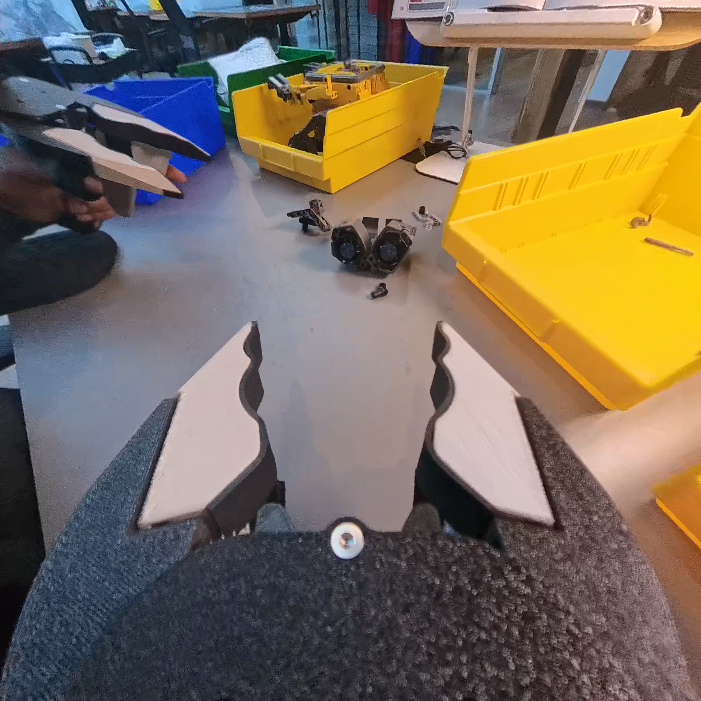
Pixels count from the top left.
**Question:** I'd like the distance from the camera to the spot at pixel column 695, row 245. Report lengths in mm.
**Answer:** 313 millimetres.

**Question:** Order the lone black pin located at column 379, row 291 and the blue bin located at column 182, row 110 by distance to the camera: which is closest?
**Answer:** The lone black pin.

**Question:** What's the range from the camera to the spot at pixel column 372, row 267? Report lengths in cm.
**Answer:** 32.2 centimetres.

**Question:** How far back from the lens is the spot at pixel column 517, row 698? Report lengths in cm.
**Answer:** 3.7 centimetres.

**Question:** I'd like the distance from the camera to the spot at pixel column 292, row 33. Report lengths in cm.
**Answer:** 452.9 centimetres.

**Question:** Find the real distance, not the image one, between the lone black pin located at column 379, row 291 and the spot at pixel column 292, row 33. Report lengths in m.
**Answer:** 6.481 metres.

